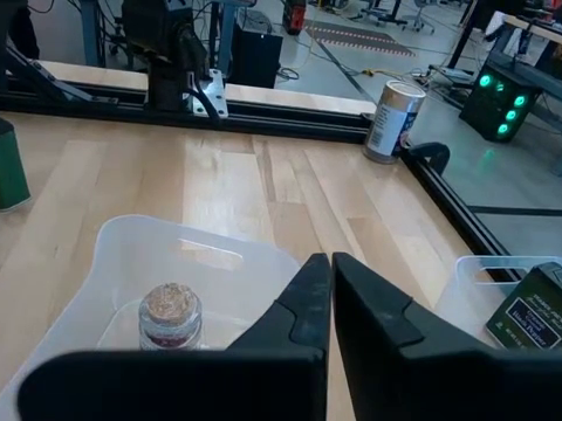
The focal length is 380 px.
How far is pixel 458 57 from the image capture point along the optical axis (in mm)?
4338

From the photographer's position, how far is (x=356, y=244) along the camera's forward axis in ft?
1.375

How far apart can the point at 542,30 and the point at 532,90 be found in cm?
45.2

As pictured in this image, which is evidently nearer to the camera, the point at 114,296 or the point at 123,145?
the point at 114,296

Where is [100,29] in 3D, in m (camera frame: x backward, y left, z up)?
(-1.614, 0.771, 0.772)

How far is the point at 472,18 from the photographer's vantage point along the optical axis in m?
4.045

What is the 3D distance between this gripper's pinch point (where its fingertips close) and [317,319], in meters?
0.042

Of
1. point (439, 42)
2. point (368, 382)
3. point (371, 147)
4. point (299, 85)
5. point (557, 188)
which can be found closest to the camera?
point (368, 382)

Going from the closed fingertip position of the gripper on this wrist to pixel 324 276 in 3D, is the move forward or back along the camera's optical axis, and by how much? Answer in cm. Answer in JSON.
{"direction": "back", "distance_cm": 2.1}

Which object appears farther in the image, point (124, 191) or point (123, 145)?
point (123, 145)

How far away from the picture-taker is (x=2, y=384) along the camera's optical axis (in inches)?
9.55

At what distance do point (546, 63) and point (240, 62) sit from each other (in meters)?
2.637

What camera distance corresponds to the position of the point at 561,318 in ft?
0.946

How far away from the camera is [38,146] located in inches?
17.67

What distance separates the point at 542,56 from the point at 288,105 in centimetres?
346.9

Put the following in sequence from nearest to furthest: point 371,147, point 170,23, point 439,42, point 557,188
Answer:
point 170,23 < point 371,147 < point 557,188 < point 439,42

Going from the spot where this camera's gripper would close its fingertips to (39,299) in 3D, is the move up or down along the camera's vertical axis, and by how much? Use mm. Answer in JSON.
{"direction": "down", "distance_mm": 51}

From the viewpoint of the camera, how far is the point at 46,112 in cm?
50.6

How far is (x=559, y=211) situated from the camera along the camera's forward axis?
2349 millimetres

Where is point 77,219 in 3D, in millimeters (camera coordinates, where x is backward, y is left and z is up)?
(-368, 196, -8)

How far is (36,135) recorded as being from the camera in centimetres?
46.8

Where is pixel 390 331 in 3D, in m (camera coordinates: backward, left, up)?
(-0.063, -0.018, -0.020)

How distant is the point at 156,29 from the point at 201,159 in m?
0.163

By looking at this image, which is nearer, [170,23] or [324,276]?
[324,276]

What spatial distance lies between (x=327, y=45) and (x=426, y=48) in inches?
56.49

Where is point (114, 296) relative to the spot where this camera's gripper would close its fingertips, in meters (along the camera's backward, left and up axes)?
(-0.200, 0.148, -0.052)

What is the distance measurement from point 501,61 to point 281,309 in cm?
399.0
